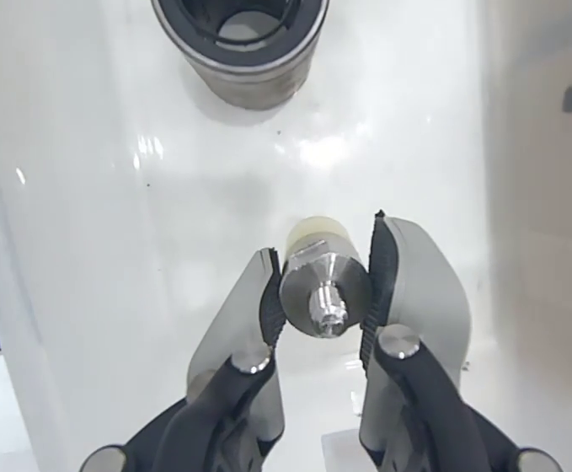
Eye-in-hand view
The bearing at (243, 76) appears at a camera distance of 0.124 meters.
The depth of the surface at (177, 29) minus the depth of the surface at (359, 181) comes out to -0.075 meters.
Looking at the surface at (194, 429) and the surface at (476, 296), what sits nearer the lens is the surface at (194, 429).
